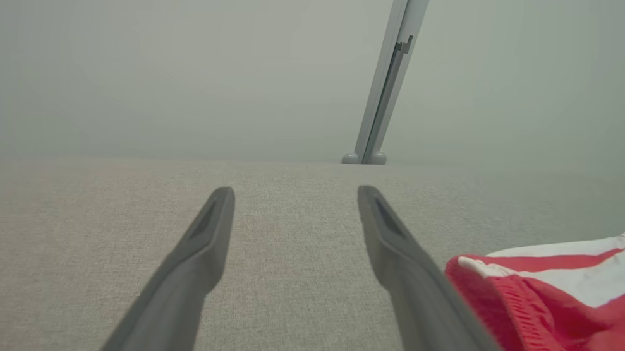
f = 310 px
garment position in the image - (586, 312)
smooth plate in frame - no
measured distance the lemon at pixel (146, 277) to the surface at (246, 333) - not in frame
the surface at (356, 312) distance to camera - 21 centimeters
